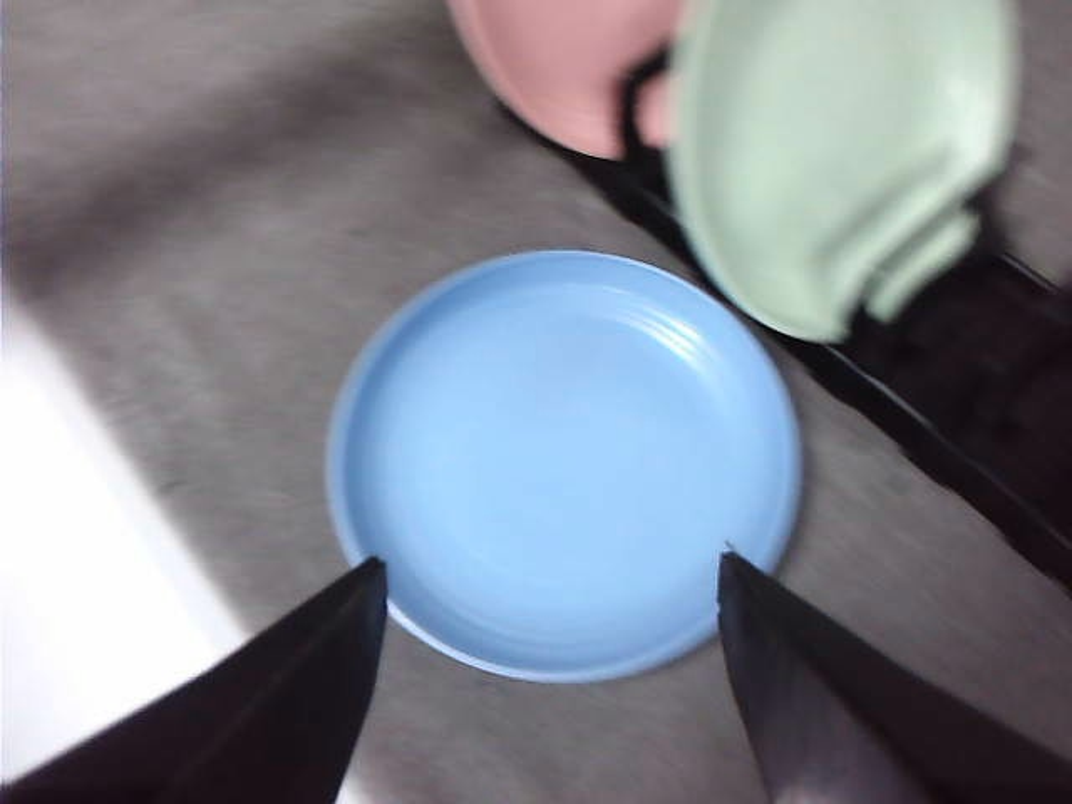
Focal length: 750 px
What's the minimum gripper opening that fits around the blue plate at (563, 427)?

7.9 inches

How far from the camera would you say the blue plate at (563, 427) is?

13.8 inches

